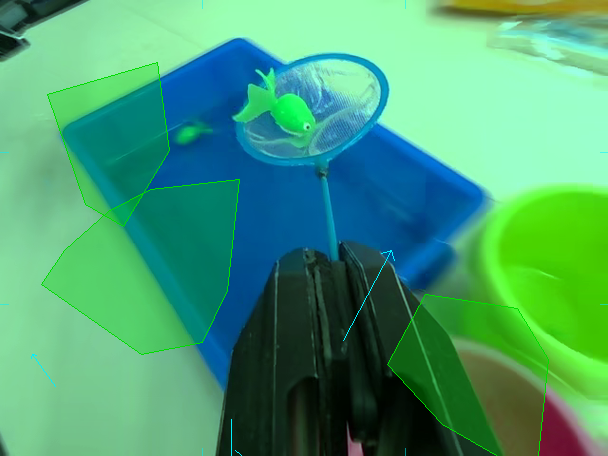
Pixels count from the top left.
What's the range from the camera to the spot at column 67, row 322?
277 mm.
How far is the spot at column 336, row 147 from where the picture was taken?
169 mm.
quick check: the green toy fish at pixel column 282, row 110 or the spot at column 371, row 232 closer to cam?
The green toy fish at pixel column 282, row 110.
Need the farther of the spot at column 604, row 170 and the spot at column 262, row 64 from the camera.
The spot at column 262, row 64.
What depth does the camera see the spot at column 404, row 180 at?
272 mm.
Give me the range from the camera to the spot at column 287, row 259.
79 mm.
